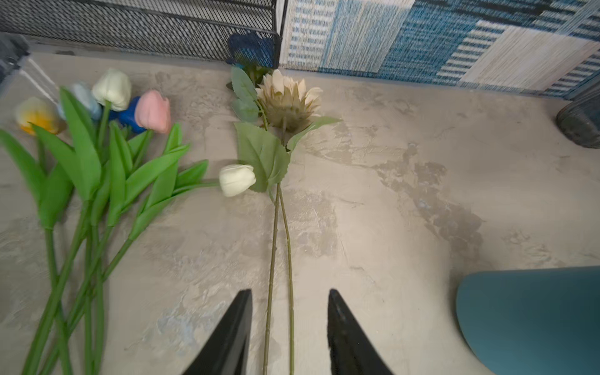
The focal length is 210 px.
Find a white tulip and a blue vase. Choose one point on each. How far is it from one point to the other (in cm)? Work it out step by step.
White tulip: pixel (236, 175), depth ~ 23.9 cm
Blue vase: pixel (528, 314), depth ~ 17.9 cm
Offset in the image plane ~ 28.7 cm
Depth offset = 23.9 - 17.9 = 6.0 cm
Straight-line distance = sqrt(offset in the image plane**2 + depth offset**2) = sqrt(28.7**2 + 6.0**2) = 29.3 cm
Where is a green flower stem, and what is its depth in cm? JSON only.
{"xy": [61, 326], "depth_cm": 17.5}
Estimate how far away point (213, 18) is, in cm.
32.6
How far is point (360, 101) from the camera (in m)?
0.385
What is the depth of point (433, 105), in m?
0.417
